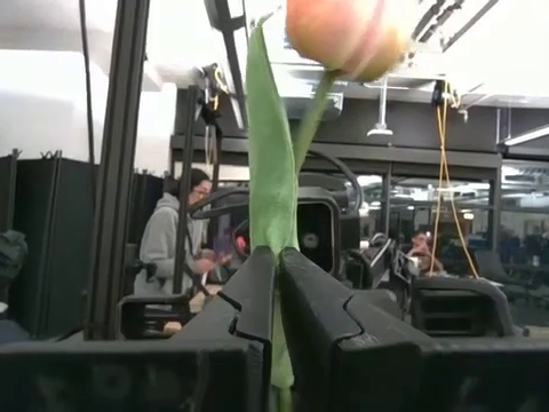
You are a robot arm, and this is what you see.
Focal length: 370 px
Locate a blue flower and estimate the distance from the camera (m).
This image doesn't seem to have a blue flower in it.
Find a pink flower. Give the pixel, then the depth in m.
(348, 36), 0.10 metres
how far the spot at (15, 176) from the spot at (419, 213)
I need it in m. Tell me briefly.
They're about 4.47 metres apart.
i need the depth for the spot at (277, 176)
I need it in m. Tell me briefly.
0.11 metres, roughly.
